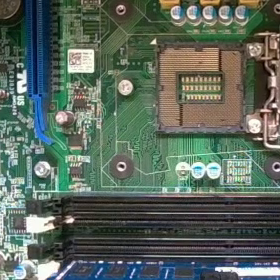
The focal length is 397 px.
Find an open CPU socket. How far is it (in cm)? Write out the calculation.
Pixel: (197, 85)
Edges: (201, 44), (201, 132)
Apparent size = 132 − 44 = 88 px
True size ≈ 4.2 cm
Distance = focal length × true size / apparent size = 397 × 4.2 / 88 = 18.9 cm
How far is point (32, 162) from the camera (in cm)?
19.4
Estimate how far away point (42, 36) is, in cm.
18.2
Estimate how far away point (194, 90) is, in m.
0.189
